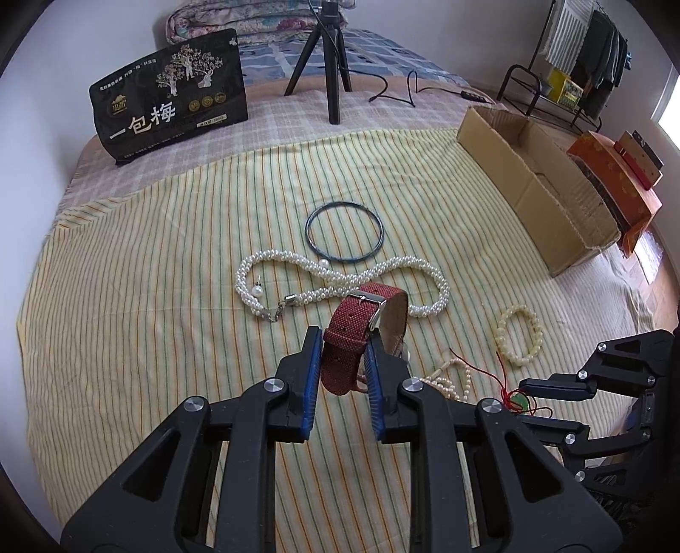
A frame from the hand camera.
Which would the camera see as farther away: pixel (182, 130) or pixel (381, 64)?
=> pixel (381, 64)
Between pixel (166, 451) and pixel (211, 316), which is further from where the shot was taken?
=> pixel (211, 316)
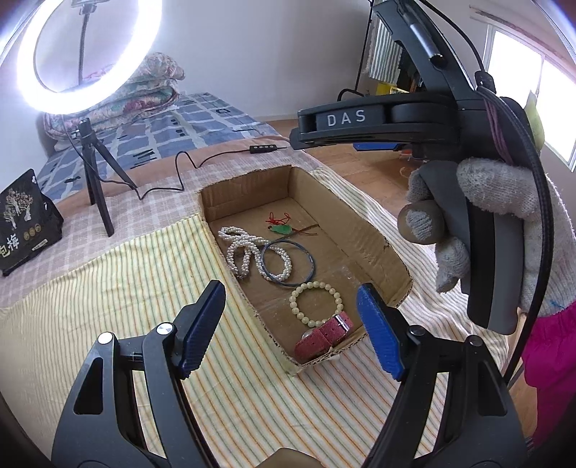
Which would the camera see as farther away: pixel (130, 106) or pixel (395, 237)?
=> pixel (130, 106)
Between pixel (475, 262) and pixel (279, 58), which is further from where the shot was taken?
=> pixel (279, 58)
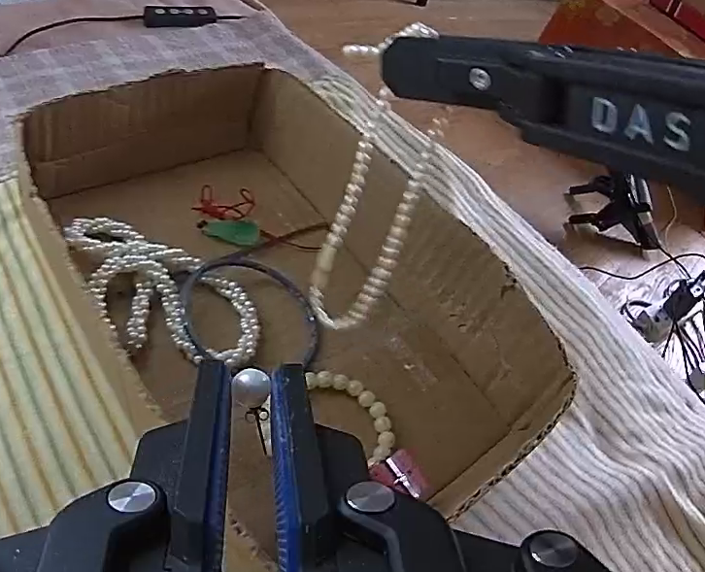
Which would the camera see as farther away: pixel (540, 563) or pixel (99, 388)?
=> pixel (99, 388)
Between pixel (134, 181) and pixel (562, 387), which is further from where the shot was taken?
=> pixel (134, 181)
